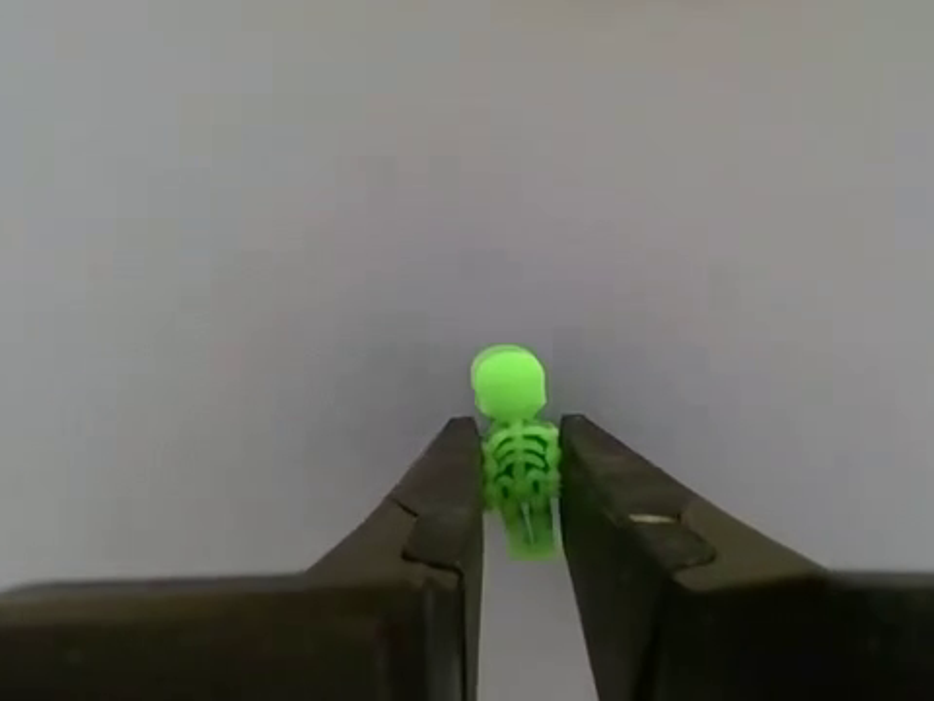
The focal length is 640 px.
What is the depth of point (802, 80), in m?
0.115
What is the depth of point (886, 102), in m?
0.115
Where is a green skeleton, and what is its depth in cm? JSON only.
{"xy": [508, 372], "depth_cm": 9.9}
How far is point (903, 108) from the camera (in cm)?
11.5
